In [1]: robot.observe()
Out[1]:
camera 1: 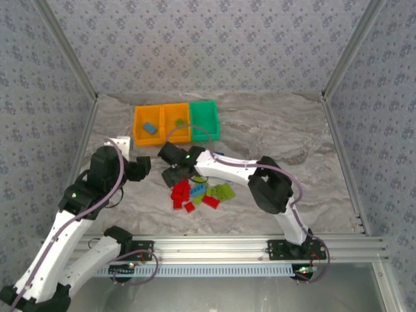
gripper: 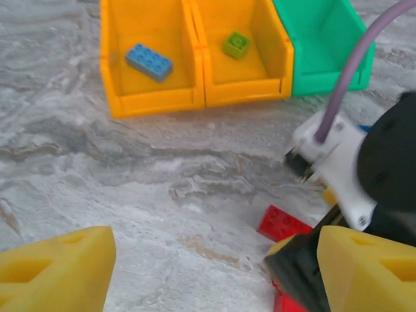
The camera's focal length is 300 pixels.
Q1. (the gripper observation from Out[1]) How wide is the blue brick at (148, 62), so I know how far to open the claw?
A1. 37 millimeters

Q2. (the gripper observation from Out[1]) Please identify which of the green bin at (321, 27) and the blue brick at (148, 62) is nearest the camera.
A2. The blue brick

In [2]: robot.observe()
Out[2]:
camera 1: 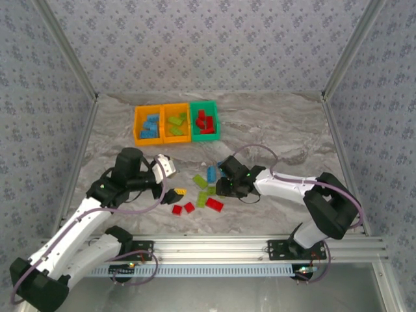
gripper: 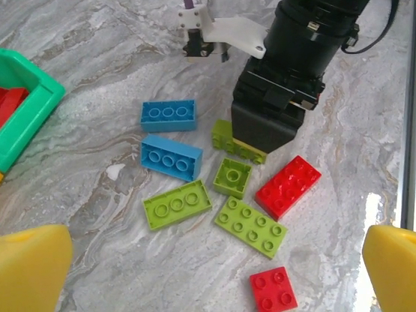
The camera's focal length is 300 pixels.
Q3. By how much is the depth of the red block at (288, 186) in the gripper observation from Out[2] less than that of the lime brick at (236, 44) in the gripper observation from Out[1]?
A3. 161 millimeters

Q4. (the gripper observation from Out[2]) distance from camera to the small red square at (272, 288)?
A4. 243 millimeters

